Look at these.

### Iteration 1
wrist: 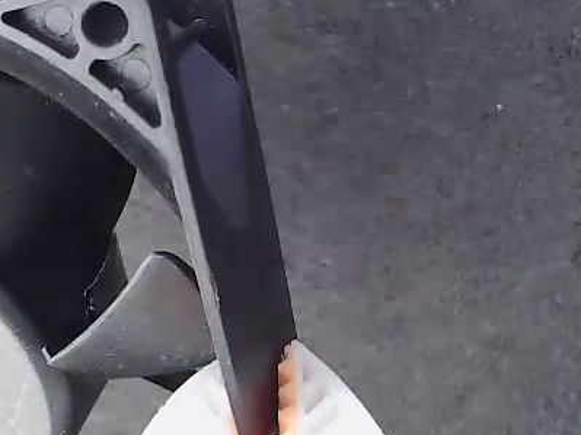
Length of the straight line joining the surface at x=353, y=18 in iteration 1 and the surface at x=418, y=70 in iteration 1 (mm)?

18 mm

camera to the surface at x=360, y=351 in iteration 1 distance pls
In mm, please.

198 mm


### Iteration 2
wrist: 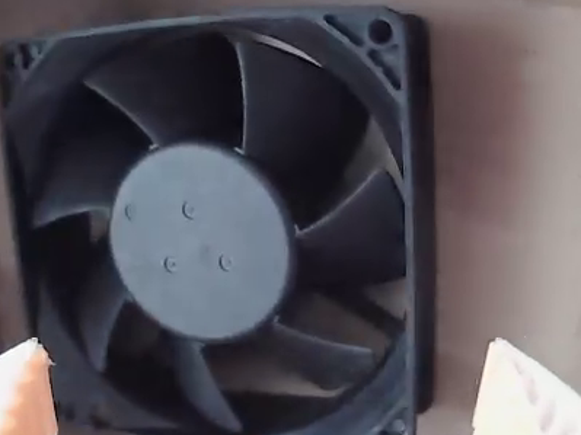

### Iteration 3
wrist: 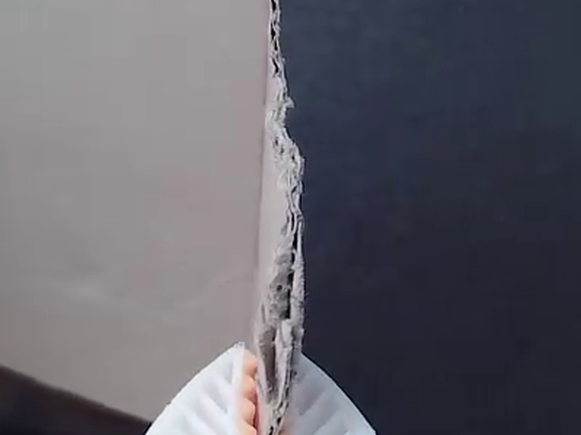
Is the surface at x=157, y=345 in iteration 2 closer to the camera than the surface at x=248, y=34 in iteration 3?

no

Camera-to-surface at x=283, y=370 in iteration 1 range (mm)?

135 mm

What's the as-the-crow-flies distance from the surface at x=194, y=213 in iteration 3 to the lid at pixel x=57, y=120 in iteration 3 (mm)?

39 mm

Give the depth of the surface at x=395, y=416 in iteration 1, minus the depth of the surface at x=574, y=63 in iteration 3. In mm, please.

-112 mm

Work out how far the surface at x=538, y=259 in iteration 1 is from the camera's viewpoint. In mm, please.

182 mm

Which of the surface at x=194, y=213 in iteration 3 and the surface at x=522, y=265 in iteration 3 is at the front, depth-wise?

the surface at x=194, y=213 in iteration 3

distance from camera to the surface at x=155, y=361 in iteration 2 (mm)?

194 mm

